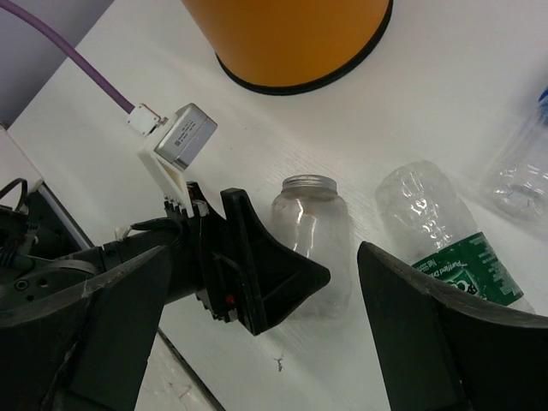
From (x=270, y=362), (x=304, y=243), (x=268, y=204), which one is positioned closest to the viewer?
(x=304, y=243)

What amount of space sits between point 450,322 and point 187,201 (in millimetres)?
187

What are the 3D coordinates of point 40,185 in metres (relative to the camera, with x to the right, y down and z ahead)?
(-0.345, -0.033, 0.491)

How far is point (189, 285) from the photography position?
0.786 ft

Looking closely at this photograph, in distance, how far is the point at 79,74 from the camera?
53.0 centimetres

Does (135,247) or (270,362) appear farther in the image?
(270,362)

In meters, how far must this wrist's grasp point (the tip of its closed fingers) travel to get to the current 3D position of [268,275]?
0.093

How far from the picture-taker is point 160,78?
47.5 centimetres

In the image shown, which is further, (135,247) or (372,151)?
(372,151)

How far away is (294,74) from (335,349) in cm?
28.7

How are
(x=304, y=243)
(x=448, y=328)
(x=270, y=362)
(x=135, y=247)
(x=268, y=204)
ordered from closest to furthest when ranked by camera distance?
1. (x=448, y=328)
2. (x=135, y=247)
3. (x=304, y=243)
4. (x=270, y=362)
5. (x=268, y=204)

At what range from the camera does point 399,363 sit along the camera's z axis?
3.88 inches

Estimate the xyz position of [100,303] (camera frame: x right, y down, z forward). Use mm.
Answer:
(-47, 26, 91)

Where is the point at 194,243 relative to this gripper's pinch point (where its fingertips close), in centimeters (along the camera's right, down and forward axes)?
(-5.0, 0.5, 8.0)

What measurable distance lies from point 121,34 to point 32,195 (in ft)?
0.918

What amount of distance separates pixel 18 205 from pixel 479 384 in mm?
558

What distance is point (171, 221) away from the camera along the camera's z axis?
0.244 meters

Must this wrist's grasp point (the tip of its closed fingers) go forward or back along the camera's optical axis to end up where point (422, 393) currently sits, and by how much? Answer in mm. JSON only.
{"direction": "back", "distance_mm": 66}

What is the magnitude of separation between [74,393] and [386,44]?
1.379 ft

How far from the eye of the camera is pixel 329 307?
0.328m

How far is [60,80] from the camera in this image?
541mm

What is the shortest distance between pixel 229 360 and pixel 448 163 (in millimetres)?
295

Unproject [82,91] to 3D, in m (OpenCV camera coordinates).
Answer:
(-0.298, -0.180, 0.517)

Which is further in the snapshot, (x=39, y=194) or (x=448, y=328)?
(x=39, y=194)

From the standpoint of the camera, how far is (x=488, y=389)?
6.0 centimetres

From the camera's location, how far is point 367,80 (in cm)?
37.9

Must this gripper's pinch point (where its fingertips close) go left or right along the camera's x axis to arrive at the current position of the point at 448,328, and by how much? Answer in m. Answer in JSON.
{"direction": "right", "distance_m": 0.041}
